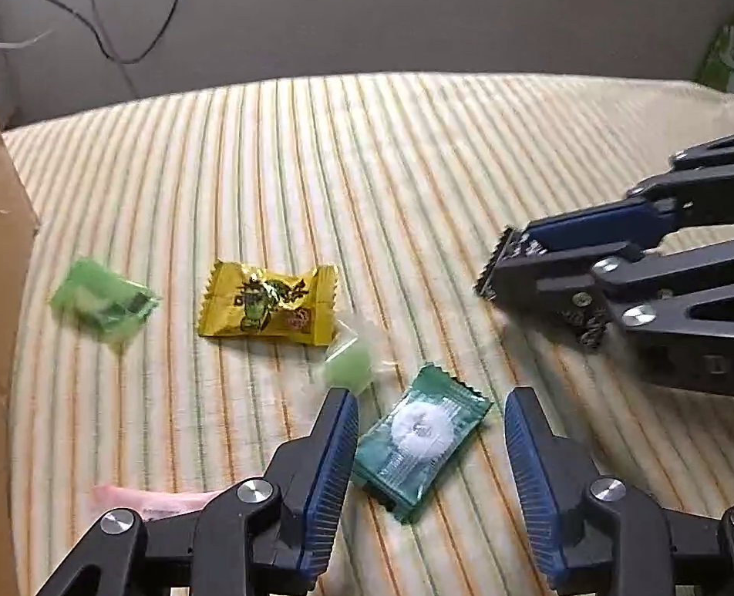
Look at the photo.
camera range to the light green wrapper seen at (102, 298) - 158 mm
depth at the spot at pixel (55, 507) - 116 mm
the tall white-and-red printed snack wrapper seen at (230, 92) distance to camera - No tall white-and-red printed snack wrapper in view
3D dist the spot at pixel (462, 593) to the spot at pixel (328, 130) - 208 mm
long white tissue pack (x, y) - No long white tissue pack visible
